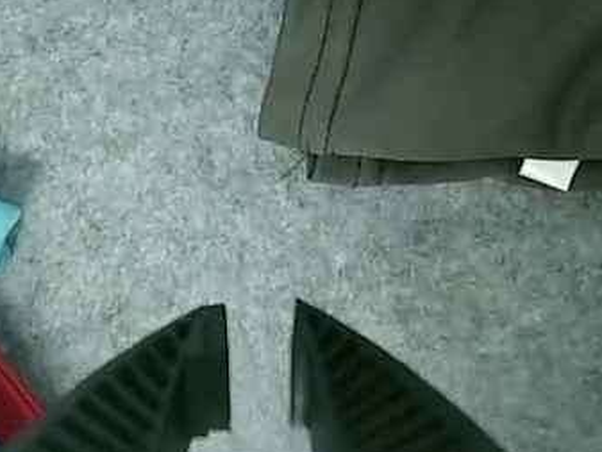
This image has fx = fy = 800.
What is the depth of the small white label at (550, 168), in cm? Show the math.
Real size ≈ 1.4 cm
Edges: (524, 160), (572, 176)
Apparent size = √((572 - 524)² + (176 - 160)²) = 51 px
Depth = focal length × real size / apparent size = 800 × 1.4 / 51 = 22.0 cm
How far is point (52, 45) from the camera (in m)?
0.21
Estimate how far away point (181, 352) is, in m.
0.12
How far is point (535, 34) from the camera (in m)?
0.20
